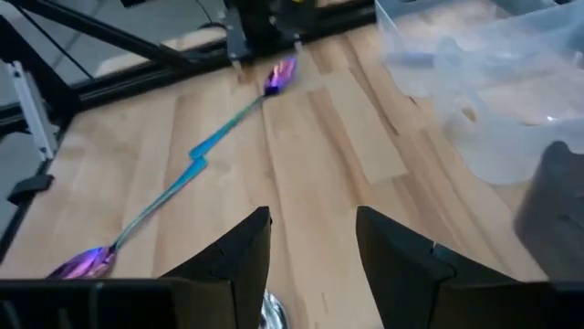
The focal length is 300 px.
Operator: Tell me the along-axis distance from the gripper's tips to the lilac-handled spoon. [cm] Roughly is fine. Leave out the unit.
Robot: 14
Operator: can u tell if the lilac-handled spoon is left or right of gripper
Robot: left
